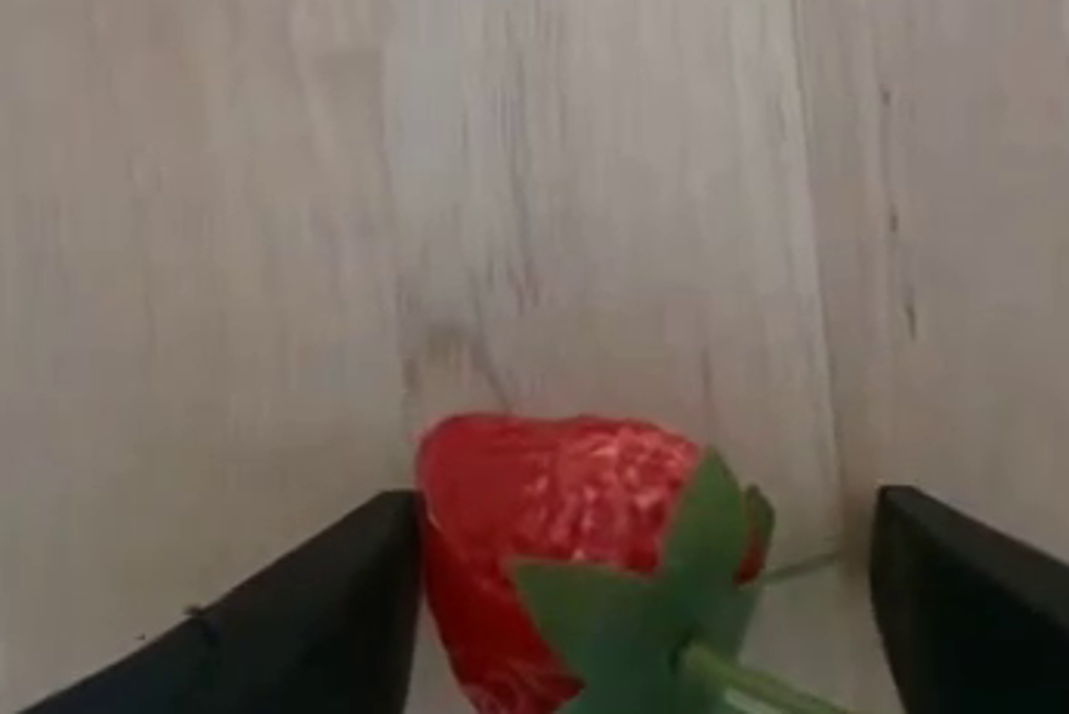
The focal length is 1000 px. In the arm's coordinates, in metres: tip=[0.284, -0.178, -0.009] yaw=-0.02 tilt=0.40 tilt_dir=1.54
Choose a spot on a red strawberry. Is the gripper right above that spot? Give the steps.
Red strawberry: pixel (563, 545)
Where the gripper would land: (642, 529)
Gap right in the picture ≈ -0.009 m
Gap up in the picture ≈ 0.002 m
Picture right, in the arm's axes = (cos(yaw), sin(yaw)) = (cos(-0.02), sin(-0.02)) = (1.000, -0.020)
Picture up, in the arm's axes = (-sin(yaw), cos(yaw)) = (0.020, 1.000)
Move = gap right × picture right + gap up × picture up = -0.009 × (1.000, -0.020) + 0.002 × (0.020, 1.000) = (-0.009, 0.002) m
Target = tip + move = (0.284, -0.178) + (-0.009, 0.002) = (0.275, -0.176) m
Length of the move = √((-0.009)² + 0.002²) = 0.009 m
Lined up (within 0.02 m)? 0.009 < 0.02, so yes
